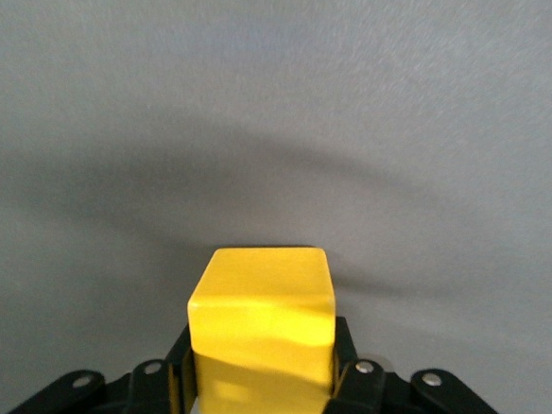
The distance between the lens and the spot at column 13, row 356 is 0.192 meters.
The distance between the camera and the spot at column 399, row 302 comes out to 0.180 meters.
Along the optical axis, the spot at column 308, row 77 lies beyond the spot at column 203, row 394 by 0.024 meters.
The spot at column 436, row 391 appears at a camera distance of 0.100 meters.
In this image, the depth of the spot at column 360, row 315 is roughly 0.182 meters.
